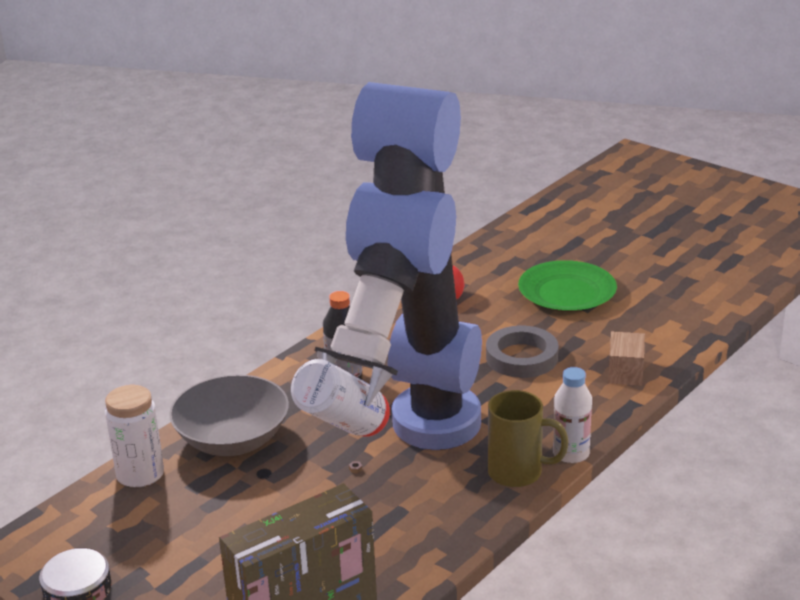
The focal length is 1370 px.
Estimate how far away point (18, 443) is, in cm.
338.3
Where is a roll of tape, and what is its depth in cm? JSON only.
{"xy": [522, 364], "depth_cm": 209.0}
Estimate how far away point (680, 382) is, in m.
2.08
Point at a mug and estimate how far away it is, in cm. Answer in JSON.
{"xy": [519, 438], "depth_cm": 183.5}
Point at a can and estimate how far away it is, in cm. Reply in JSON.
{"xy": [76, 576], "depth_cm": 170.0}
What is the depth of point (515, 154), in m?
4.72
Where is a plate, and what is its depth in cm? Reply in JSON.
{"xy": [567, 285], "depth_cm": 232.7}
